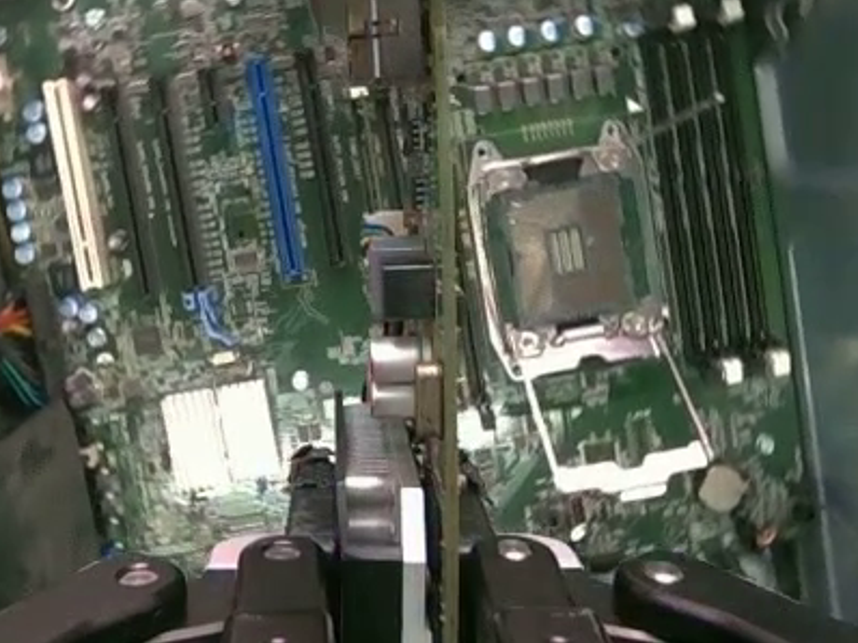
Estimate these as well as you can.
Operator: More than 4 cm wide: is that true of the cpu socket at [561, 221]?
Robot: yes
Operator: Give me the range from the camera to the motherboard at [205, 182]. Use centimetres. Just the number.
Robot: 35.8
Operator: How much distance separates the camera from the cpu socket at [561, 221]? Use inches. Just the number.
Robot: 14.2
